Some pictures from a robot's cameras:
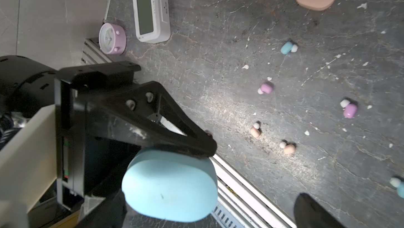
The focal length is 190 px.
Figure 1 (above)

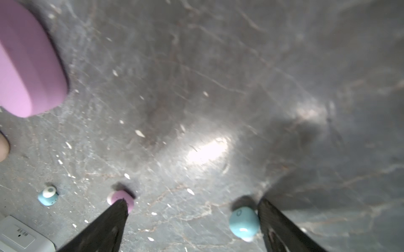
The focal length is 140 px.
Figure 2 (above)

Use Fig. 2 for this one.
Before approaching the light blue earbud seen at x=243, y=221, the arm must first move 3.5cm right and 0.7cm down.
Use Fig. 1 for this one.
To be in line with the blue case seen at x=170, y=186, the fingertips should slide 2.2cm left.
